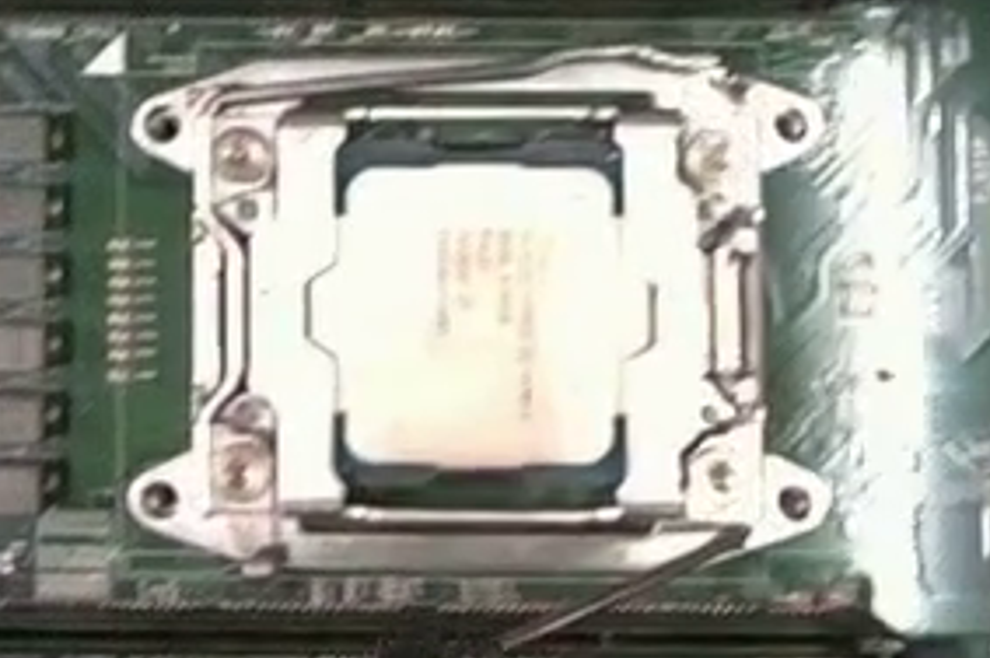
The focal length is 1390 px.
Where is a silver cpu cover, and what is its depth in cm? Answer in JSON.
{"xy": [477, 274], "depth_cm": 20.0}
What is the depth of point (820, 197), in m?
0.208
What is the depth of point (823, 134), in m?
0.208
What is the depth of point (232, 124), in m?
0.204
